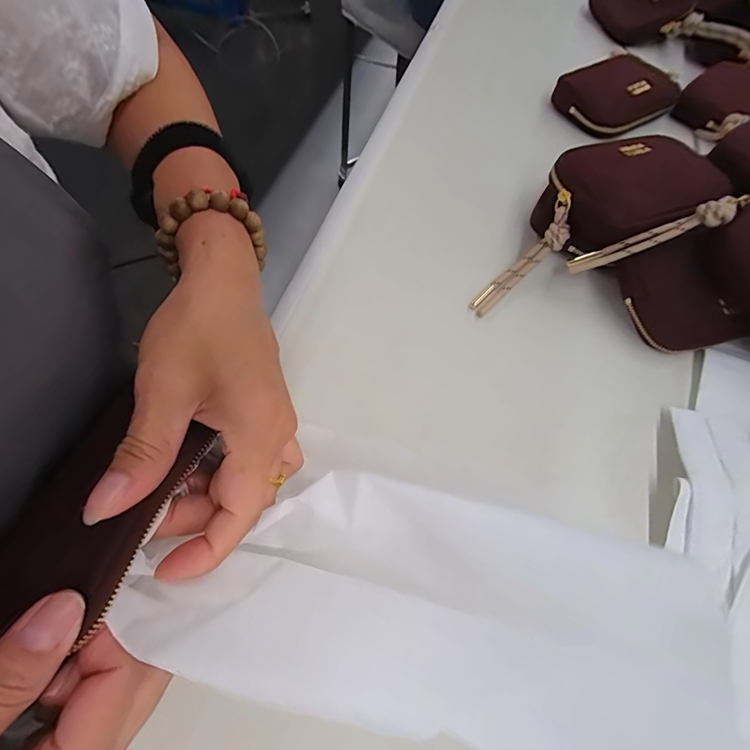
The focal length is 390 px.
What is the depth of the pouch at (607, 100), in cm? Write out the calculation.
Edges: (560, 114), (668, 74)
Real size ≈ 11.3 cm
Size in pixels = sqrt((668 - 560)^2 + (114 - 74)^2) = 115 px
Distance from the camera = focal length * real size / size in pixels = 390 * 11.3 / 115 = 38.3 cm
